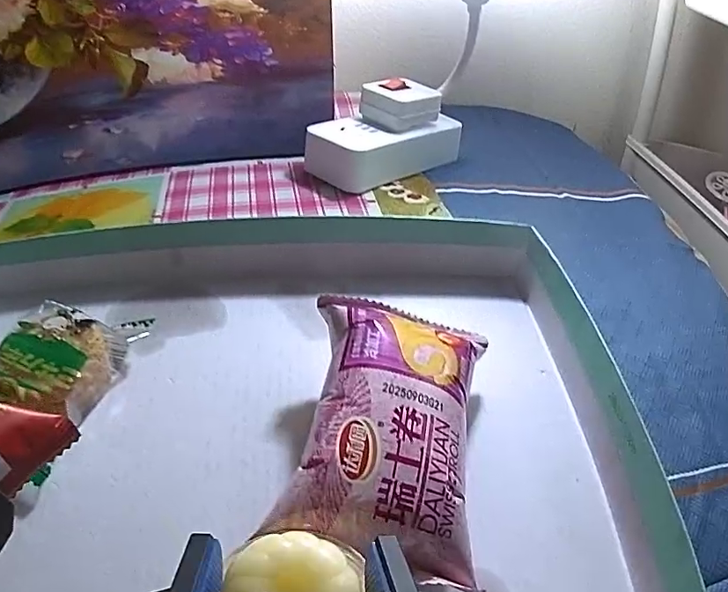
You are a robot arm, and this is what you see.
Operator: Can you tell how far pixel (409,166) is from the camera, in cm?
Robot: 35.6 centimetres or so.
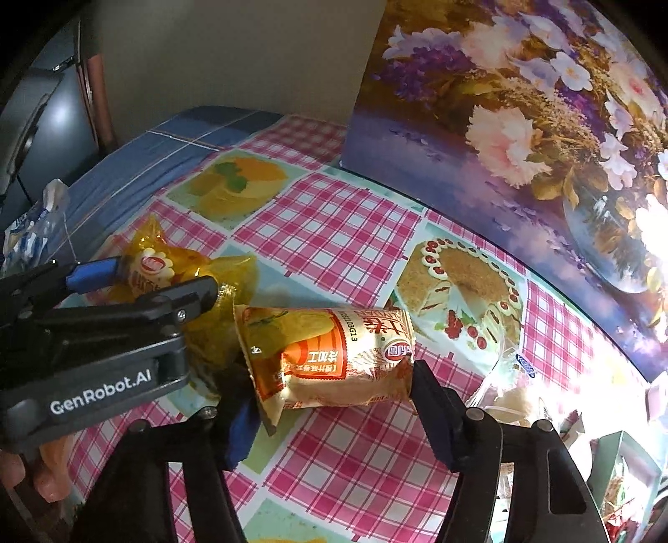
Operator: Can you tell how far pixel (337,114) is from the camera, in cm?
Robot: 31.5 centimetres or so.
